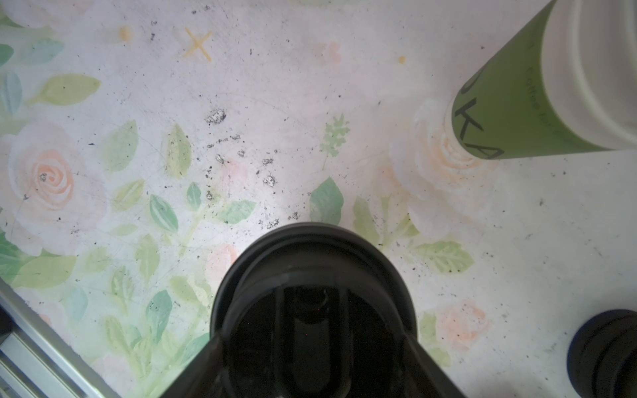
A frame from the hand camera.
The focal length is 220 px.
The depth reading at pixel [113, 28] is 194 mm.
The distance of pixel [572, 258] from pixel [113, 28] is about 450 mm.
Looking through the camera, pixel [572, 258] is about 202 mm away.
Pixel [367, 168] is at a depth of 199 mm.
